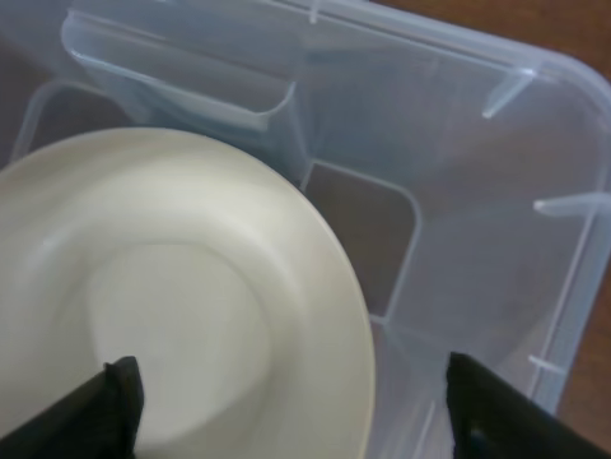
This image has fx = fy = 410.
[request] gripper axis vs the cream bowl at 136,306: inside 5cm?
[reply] No.
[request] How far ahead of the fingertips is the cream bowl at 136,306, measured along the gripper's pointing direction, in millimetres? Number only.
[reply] 107
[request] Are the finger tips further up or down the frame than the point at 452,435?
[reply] Up.
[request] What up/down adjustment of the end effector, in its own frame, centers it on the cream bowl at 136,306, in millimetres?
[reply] down 56
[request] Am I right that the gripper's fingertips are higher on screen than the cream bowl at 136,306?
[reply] No.
